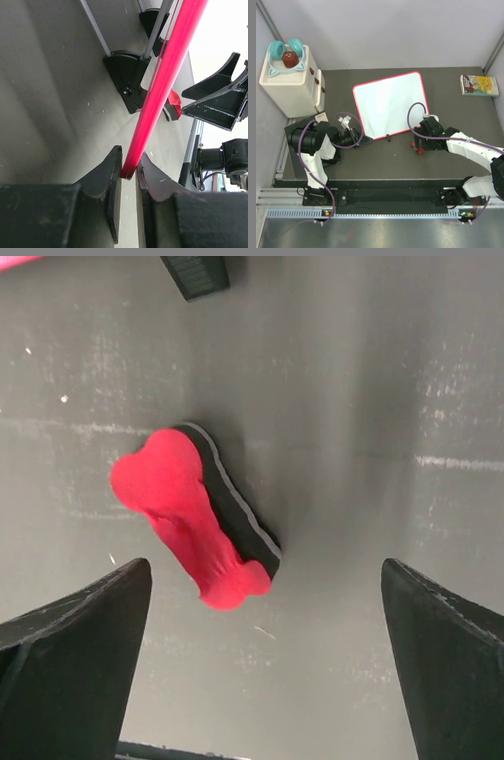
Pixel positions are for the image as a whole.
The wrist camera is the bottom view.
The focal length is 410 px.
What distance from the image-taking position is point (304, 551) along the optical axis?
6.81 inches

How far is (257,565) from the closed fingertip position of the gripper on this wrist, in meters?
0.006

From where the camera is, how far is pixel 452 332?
132 mm

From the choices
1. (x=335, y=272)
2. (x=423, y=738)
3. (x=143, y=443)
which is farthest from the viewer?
(x=143, y=443)

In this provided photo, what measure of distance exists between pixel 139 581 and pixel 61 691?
0.166ft

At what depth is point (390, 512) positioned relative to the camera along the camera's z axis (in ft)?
0.524

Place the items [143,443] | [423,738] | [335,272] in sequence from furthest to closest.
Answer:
1. [143,443]
2. [335,272]
3. [423,738]

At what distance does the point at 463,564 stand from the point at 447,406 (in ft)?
0.213

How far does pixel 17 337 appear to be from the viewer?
6.32 inches

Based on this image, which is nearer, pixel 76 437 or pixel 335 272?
pixel 335 272

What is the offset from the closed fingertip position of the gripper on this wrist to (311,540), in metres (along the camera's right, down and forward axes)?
(0.019, -0.008, 0.022)

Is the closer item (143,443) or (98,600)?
(98,600)

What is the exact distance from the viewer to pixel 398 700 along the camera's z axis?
0.639ft

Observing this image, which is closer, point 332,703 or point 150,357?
point 150,357

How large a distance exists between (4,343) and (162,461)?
7.9 centimetres

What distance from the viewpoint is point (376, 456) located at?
15.3cm

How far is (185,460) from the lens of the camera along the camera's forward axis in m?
0.147

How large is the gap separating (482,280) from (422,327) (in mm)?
22

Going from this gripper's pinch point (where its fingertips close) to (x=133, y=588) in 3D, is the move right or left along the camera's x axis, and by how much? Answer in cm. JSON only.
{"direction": "left", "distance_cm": 4.2}

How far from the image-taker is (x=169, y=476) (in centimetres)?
15.0

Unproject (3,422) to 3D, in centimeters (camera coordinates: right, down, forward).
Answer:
(-10.3, -3.5, 17.5)

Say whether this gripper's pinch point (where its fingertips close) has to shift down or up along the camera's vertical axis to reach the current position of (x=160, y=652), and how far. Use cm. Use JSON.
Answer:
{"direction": "down", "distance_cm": 5.1}

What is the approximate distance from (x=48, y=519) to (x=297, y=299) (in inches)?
5.56

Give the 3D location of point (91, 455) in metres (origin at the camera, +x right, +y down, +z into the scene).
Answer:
(-0.066, -0.022, 0.174)

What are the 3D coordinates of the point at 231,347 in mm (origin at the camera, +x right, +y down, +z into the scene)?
(-7, -57, 147)

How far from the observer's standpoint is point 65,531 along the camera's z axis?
19.1cm

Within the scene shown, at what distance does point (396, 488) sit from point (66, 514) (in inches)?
5.59
